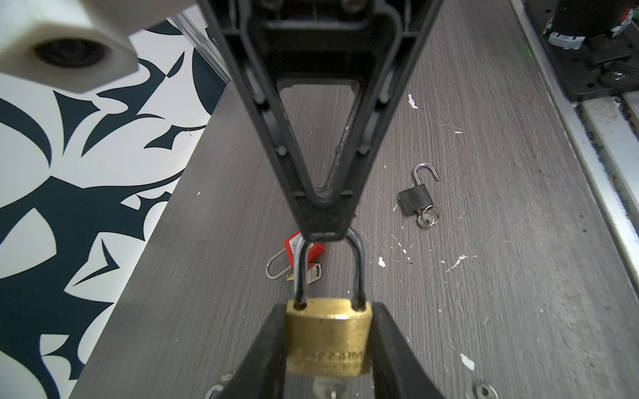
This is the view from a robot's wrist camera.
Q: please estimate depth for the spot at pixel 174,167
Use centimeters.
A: 60.2 centimeters
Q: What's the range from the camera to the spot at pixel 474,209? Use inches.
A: 9.5 inches
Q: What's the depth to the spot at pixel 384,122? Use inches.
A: 3.0 inches
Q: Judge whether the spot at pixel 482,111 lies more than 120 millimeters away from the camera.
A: Yes
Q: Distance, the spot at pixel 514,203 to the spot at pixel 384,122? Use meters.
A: 0.230 meters
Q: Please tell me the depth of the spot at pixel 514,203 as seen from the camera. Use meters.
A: 0.228 meters
